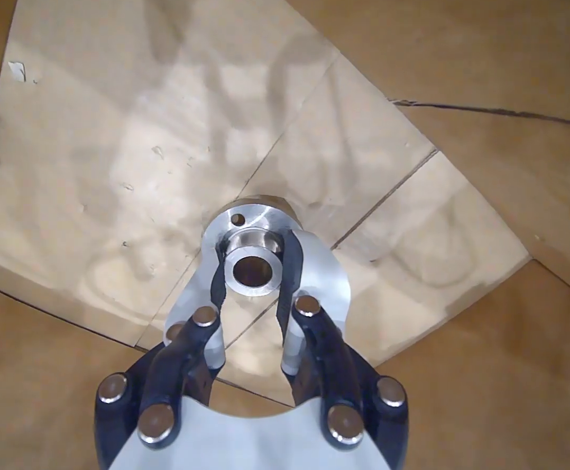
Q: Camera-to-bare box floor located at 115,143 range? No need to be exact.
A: 114 mm.
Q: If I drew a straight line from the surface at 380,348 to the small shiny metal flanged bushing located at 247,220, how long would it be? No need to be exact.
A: 159 mm.
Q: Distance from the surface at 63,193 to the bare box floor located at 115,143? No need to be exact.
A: 43 mm.
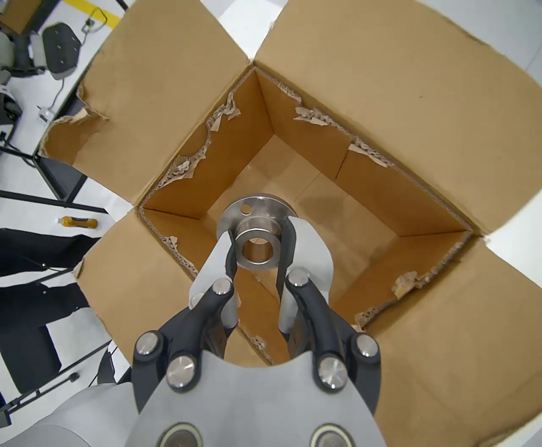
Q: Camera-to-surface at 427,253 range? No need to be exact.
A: 218 mm.
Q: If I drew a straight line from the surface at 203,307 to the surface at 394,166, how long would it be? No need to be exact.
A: 214 mm.
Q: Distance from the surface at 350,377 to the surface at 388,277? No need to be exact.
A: 223 mm.
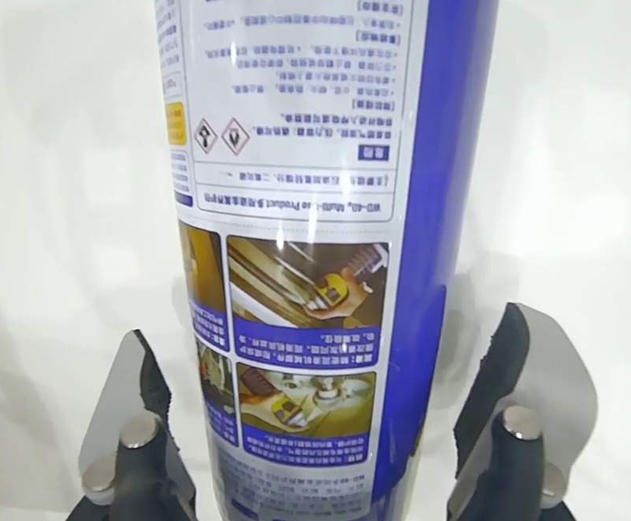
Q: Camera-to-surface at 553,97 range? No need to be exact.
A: 108 mm.
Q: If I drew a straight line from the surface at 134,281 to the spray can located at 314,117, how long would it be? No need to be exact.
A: 118 mm.
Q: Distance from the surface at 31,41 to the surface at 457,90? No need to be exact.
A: 137 mm.
